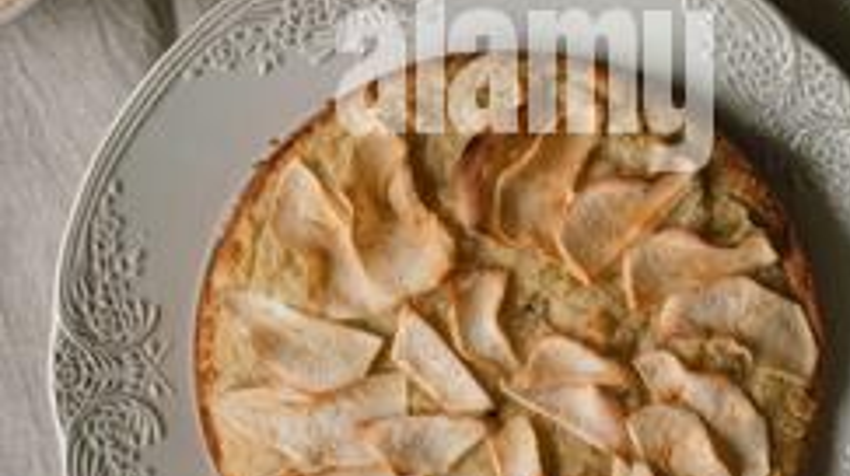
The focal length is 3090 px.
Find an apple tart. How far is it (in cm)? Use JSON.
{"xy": [505, 372], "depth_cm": 102.4}
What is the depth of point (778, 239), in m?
1.03
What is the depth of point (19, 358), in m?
1.05
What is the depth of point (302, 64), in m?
1.04
